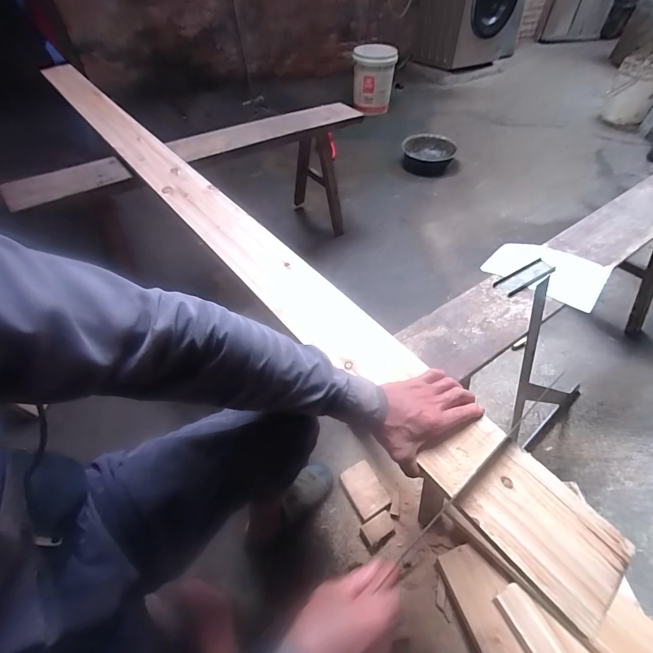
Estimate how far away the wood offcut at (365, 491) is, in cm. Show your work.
Opposite edges: (350, 466), (378, 514)
Real span ≈ 14.1 cm
Apparent span = √((378 - 350)² + (514 - 466)²) = 56 px
Focal length ≈ 340 px
Depth = focal length · real span / apparent span = 340 · 14.1 / 56 = 85.6 cm
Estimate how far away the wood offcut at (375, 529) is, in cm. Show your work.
Opposite edges: (362, 540), (393, 520)
Real span ≈ 8.7 cm
Apparent span = √((393 - 362)² + (540 - 520)²) = 37 px
Depth = focal length · real span / apparent span = 340 · 8.7 / 37 = 79.9 cm
